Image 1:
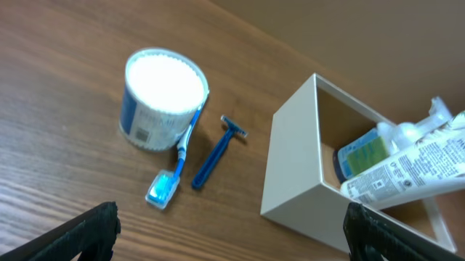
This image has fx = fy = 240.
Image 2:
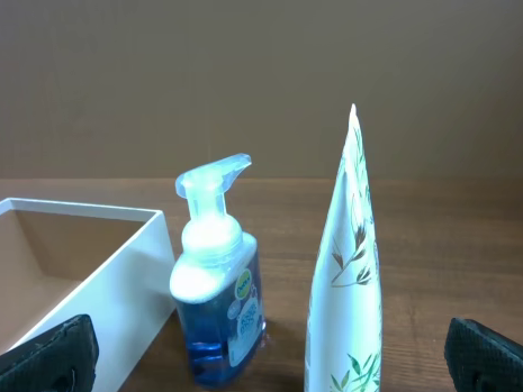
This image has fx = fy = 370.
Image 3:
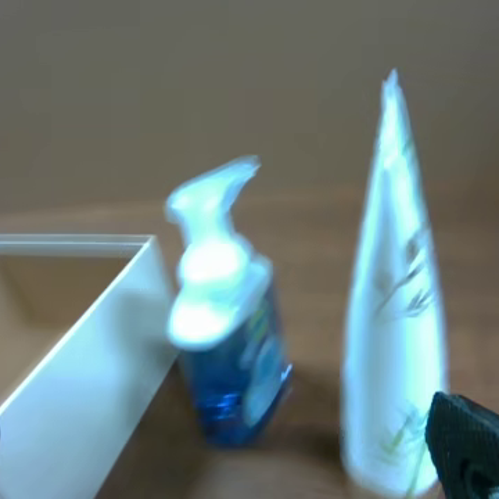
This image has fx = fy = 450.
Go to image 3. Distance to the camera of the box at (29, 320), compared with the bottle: farther.
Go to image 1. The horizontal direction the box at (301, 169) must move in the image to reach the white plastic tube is right.
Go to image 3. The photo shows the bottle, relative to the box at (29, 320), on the right.
